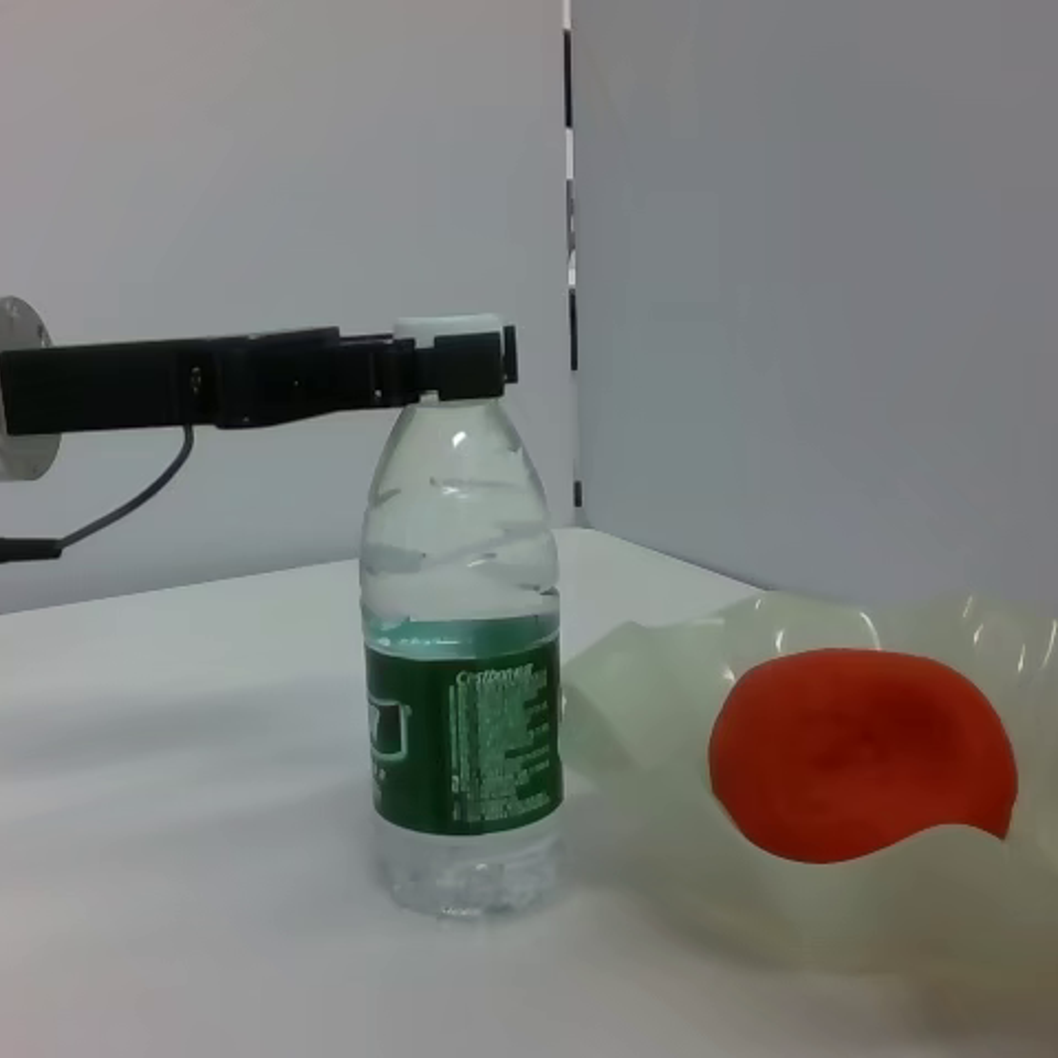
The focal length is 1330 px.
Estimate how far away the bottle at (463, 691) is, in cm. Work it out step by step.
Actual size ≈ 15.6 cm
Edges: (452, 403), (473, 916)
Size in the image = √((473 - 452)² + (916 - 403)²) = 513 px
Depth = focal length · actual size / size in the image = 1330 · 15.6 / 513 = 40.4 cm
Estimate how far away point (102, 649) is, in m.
0.683
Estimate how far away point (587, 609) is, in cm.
71.9
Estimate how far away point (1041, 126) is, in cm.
54.0
